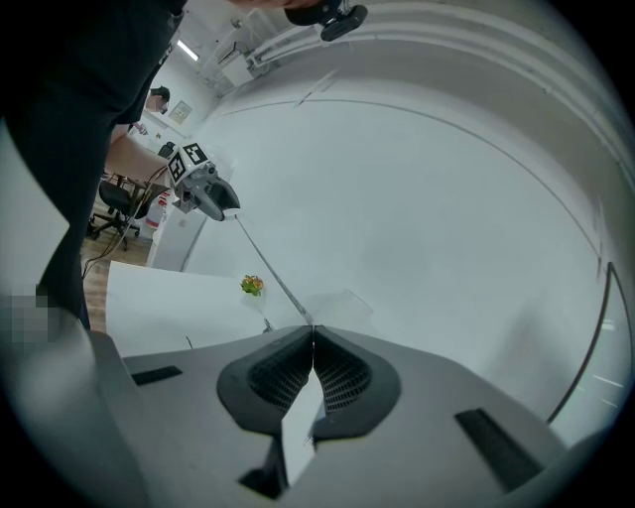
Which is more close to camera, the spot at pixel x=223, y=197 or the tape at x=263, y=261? The spot at pixel x=223, y=197 is closer to the camera.
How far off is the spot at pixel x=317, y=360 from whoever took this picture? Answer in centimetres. About 10.0 cm from the camera.
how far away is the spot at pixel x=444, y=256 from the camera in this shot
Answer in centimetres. Roughly 47.2 cm from the viewpoint.
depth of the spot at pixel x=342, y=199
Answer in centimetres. Around 65.6 cm.
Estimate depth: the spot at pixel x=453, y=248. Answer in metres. Depth: 0.461 m.
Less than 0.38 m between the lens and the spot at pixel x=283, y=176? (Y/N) N
